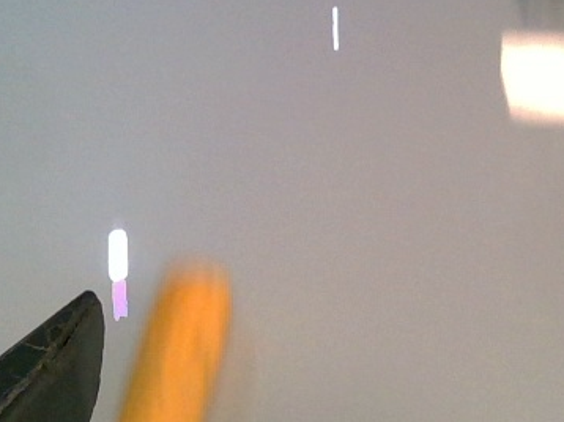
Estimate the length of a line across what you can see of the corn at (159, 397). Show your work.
Actual size ≈ 4.7 cm
Endpoints: (128, 388), (206, 412)
Size in pixels = √((206 - 128)² + (412 - 388)²) = 82 px
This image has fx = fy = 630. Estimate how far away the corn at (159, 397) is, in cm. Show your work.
Depth = focal length × actual size / size in pixels = 630 × 4.7 / 82 = 36.1 cm
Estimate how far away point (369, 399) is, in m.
0.39
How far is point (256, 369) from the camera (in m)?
0.40
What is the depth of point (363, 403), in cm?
39.3
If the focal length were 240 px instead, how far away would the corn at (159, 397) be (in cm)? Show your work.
Depth = focal length × actual size / size in pixels = 240 × 4.7 / 82 = 13.8 cm
